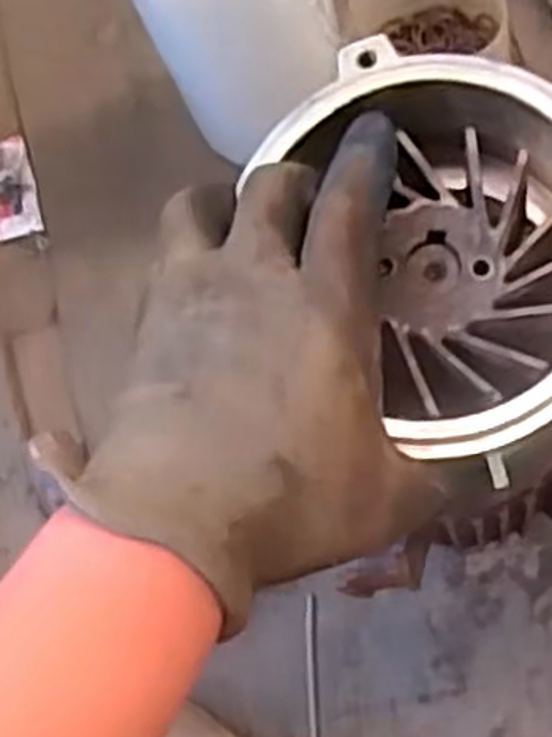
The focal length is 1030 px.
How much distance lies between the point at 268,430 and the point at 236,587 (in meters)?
0.054

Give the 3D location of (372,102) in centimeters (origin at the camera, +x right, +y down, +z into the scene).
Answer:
(3.9, -10.4, 41.8)

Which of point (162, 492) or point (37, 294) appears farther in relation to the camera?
point (37, 294)

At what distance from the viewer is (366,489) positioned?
34.6cm

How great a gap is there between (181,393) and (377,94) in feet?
0.492

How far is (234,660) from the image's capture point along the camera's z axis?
788mm

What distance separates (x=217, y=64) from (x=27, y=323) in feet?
0.941

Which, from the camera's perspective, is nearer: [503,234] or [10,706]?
[10,706]

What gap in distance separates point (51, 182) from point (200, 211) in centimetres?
59.3

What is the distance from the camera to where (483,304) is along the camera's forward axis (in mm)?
379

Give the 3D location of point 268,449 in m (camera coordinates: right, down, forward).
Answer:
(-0.002, 0.027, 0.342)

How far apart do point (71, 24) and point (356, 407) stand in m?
0.766

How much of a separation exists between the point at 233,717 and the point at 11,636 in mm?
528

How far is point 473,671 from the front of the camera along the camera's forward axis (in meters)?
0.753

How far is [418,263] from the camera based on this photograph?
1.280 ft

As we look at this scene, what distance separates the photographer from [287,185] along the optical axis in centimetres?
38.6

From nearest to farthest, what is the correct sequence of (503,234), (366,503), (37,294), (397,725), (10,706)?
1. (10,706)
2. (366,503)
3. (503,234)
4. (397,725)
5. (37,294)

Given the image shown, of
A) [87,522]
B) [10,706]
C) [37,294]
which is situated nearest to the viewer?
[10,706]

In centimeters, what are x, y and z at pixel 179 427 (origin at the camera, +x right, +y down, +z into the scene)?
(-3.2, 2.0, 34.8)

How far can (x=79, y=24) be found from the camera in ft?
3.319

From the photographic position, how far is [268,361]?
35.3 centimetres

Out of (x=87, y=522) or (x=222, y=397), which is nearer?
(x=87, y=522)

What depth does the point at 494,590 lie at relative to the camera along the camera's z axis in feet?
2.505
